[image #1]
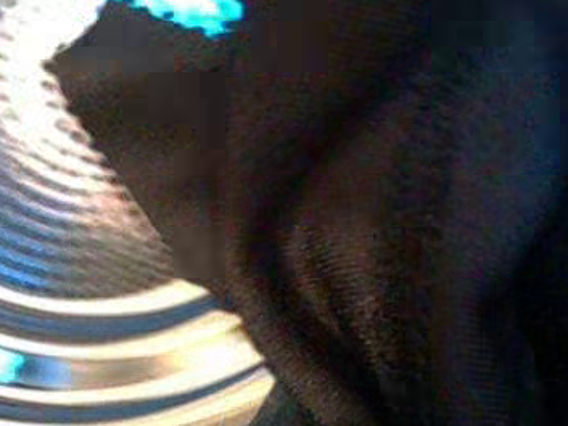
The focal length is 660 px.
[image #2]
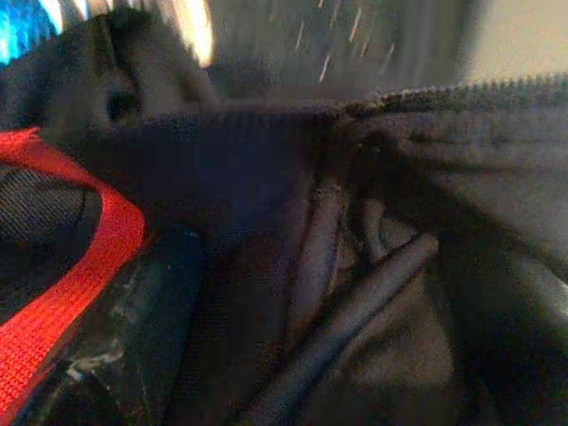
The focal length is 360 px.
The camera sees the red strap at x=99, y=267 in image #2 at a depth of 8.9 cm.
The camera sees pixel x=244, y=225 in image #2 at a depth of 9.6 cm.
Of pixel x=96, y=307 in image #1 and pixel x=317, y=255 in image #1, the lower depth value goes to pixel x=317, y=255 in image #1.
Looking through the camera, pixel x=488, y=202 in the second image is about 7.8 cm away.
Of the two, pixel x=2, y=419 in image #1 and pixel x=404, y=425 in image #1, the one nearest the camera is pixel x=404, y=425 in image #1.
